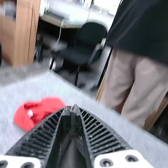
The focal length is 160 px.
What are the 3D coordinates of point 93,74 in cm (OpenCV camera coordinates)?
(13.1, -13.1, 224.8)

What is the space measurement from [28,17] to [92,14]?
788 mm

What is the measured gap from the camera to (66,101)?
2.070 ft

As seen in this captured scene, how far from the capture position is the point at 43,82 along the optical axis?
0.711 meters

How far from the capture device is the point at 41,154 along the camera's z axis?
3.12 inches

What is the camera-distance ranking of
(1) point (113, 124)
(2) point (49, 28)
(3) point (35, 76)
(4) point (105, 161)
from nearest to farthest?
(4) point (105, 161) → (1) point (113, 124) → (3) point (35, 76) → (2) point (49, 28)

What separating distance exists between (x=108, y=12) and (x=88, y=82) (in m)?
0.892

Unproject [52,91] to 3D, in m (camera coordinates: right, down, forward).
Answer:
(-0.133, 0.032, 0.670)

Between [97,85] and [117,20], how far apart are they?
4.466ft

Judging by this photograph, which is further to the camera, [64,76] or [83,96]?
[64,76]

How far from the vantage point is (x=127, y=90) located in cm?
87.4

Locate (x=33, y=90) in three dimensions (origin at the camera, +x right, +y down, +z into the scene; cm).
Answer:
(-20.6, 2.8, 64.7)

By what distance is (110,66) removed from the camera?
33.27 inches

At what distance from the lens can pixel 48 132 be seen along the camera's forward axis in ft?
0.308

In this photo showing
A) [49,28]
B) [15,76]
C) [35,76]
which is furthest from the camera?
[49,28]

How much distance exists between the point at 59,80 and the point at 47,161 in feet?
2.282

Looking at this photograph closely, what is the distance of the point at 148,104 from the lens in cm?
79.8

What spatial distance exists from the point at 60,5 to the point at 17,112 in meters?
1.995

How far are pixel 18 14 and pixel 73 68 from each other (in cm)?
89.4

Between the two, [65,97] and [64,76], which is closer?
[65,97]

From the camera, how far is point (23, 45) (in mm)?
1993

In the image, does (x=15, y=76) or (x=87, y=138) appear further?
(x=15, y=76)

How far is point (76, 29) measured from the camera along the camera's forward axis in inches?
82.88
